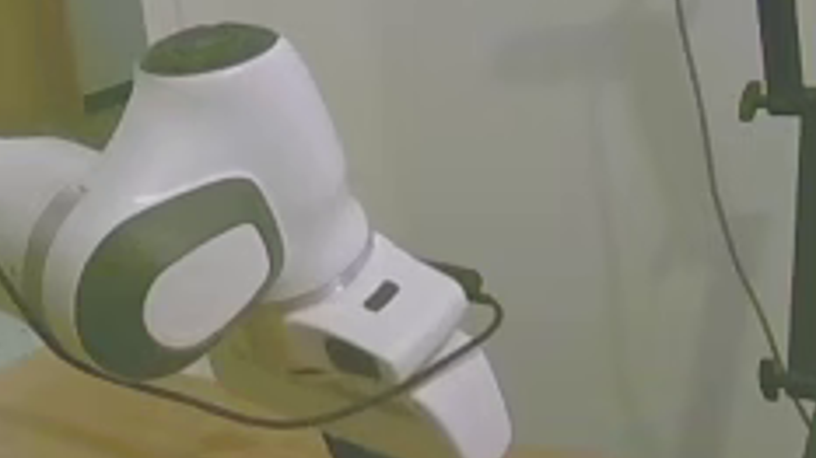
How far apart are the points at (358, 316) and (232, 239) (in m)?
0.096
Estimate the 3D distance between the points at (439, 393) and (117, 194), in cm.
19.2
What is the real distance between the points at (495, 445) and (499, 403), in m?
0.022
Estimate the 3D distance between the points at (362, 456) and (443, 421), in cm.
11.7
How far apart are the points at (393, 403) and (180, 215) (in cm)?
18.0
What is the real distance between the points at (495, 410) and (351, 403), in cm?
8.1
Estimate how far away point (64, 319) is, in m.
0.622
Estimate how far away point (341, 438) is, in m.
0.794
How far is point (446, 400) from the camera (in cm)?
68.3
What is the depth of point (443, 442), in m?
0.705
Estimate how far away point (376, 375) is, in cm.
68.0
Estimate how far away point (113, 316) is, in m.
0.609
